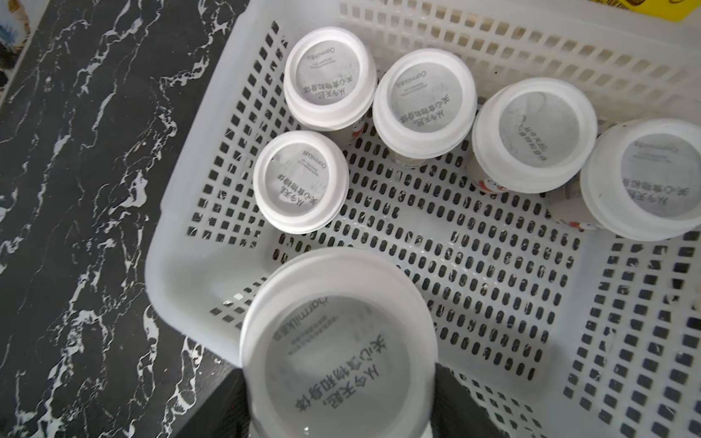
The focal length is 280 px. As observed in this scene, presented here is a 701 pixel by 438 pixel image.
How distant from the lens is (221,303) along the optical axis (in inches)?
7.92

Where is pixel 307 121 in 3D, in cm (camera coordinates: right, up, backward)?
(-3.4, 6.9, -21.5)

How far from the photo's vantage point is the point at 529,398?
0.780 feet

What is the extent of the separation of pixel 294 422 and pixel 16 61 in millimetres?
601

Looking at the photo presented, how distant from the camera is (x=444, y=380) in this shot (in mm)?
88

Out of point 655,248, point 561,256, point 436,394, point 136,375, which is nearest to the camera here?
point 436,394

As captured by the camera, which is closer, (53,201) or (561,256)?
(561,256)

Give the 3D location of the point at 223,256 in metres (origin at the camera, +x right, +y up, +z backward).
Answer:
(-0.108, -0.030, -0.234)

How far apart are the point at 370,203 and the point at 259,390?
8.01 inches

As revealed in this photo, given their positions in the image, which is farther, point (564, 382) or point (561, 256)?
point (561, 256)

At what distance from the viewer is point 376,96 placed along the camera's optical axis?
21.2 cm

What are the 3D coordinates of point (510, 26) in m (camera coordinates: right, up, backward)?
(0.106, 0.120, -0.193)

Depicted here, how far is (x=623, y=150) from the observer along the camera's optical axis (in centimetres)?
18.4

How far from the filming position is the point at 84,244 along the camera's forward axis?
0.310 metres

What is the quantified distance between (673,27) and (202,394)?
1.441 feet

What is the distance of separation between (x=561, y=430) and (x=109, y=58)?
22.69 inches

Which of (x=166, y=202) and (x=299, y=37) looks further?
(x=299, y=37)

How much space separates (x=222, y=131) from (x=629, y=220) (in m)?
0.272

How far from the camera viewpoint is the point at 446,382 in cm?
8.7

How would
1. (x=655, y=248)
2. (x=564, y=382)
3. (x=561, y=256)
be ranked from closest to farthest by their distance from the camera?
(x=655, y=248)
(x=564, y=382)
(x=561, y=256)

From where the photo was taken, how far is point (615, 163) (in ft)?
0.599

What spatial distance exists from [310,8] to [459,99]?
13.9cm

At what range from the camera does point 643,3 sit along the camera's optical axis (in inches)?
8.44
